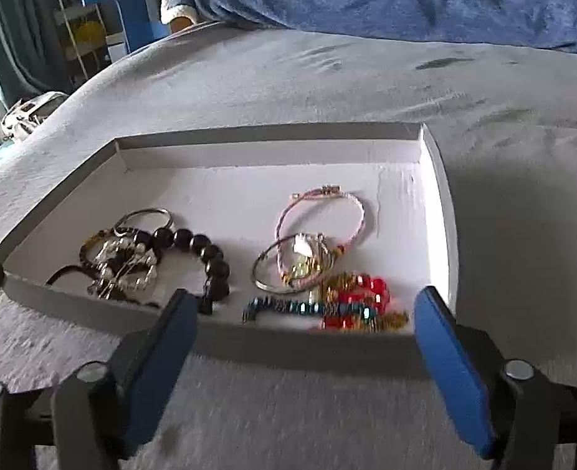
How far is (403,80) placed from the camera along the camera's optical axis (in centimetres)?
46.3

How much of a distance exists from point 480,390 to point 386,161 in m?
0.25

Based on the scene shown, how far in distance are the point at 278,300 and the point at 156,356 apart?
0.13 metres

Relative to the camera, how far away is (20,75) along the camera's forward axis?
4.799 ft

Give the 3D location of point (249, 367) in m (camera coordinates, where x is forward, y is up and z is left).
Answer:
(0.178, -0.065, 0.019)

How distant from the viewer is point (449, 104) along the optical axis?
15.45 inches

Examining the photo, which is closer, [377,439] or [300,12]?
[377,439]

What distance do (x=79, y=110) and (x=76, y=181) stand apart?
0.32 meters

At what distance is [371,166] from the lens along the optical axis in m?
0.30

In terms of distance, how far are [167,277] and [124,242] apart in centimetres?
3.7

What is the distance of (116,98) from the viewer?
56.7cm

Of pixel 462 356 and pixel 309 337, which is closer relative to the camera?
pixel 462 356

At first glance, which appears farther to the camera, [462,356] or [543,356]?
[543,356]

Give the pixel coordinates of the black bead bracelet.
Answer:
[206, 259]

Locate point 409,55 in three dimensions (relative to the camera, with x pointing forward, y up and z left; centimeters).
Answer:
(57.3, 29.9, -20.4)

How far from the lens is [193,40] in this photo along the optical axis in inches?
31.05

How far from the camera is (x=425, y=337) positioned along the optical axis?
10.1cm

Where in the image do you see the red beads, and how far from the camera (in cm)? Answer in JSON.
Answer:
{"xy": [363, 290], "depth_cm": 19.9}

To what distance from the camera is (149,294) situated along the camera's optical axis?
22.5 cm
